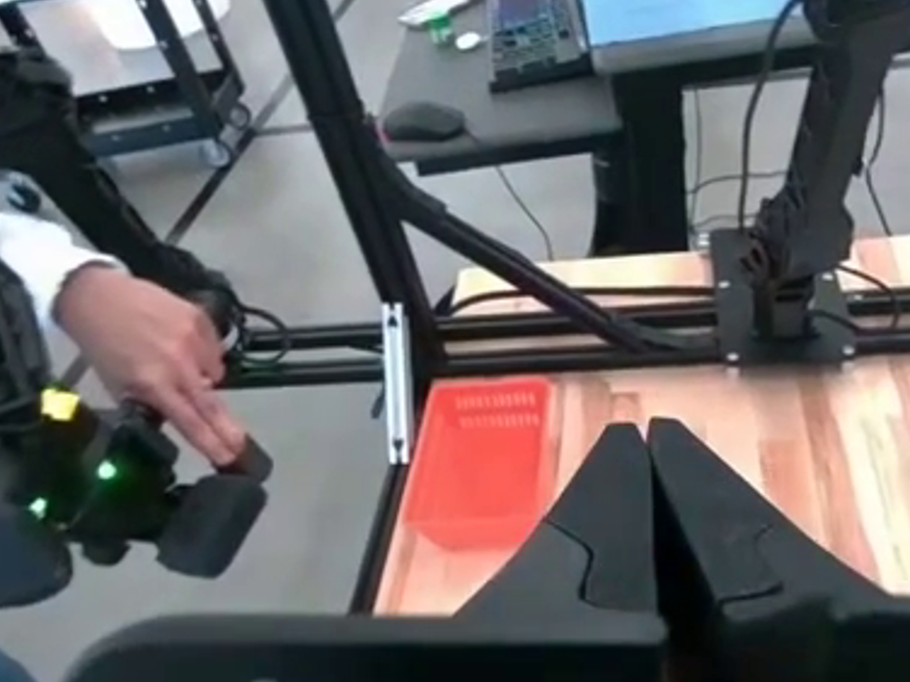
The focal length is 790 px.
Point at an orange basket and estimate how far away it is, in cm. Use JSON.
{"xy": [477, 467], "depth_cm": 74.4}
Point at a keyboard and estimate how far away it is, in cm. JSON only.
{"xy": [531, 3], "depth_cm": 135.5}
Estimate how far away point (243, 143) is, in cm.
345.7
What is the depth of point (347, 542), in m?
1.847
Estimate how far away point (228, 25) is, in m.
4.062
